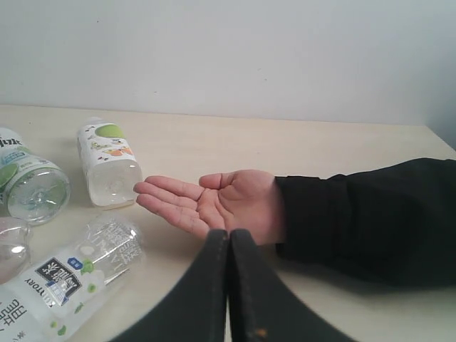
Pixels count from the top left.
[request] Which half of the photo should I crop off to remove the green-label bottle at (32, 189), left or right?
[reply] left
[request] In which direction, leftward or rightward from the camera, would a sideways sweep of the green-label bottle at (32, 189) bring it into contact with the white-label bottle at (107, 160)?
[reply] rightward
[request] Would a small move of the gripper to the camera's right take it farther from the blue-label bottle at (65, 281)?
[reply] yes
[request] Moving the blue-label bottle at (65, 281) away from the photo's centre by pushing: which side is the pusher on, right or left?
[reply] right
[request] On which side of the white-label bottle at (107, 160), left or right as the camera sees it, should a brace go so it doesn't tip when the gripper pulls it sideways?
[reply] right
